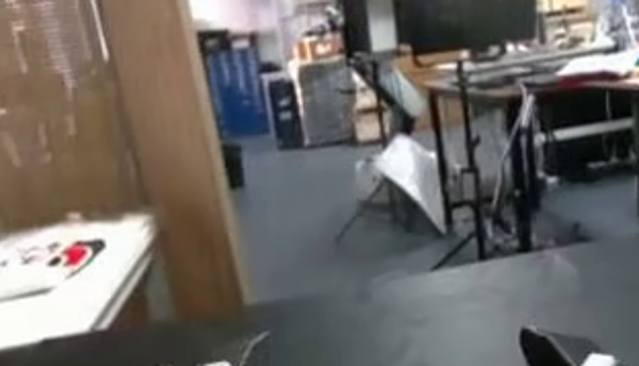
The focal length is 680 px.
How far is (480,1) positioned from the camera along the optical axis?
223.6 cm

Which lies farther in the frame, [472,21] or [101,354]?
[472,21]

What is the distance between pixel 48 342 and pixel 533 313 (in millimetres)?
455

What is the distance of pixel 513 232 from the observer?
8.590ft

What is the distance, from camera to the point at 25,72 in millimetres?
1388

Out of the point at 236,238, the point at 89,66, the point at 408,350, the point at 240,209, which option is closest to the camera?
the point at 408,350

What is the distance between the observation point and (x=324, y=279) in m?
3.008

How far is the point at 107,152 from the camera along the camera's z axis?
1.457m

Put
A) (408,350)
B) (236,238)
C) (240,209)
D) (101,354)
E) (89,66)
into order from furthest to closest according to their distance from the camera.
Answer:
(240,209) > (89,66) > (236,238) > (101,354) > (408,350)

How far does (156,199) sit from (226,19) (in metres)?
5.854

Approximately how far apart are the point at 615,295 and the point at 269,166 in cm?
551.0

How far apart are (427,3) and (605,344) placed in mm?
2000

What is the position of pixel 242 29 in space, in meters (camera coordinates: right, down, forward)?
(-0.769, -1.568, 6.981)

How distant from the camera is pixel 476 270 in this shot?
653 mm

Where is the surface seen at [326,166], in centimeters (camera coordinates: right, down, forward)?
(7.1, -13.3, 555.5)

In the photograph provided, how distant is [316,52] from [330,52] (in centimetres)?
15.1

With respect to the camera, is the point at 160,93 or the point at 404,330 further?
the point at 160,93

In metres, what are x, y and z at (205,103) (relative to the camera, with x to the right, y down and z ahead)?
(-0.172, -0.123, 1.054)

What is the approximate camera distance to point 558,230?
3085 millimetres

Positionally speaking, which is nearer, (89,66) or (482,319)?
(482,319)

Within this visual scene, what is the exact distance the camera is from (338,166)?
547.1 cm

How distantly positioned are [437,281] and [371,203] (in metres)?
3.456

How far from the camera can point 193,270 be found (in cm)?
122.1
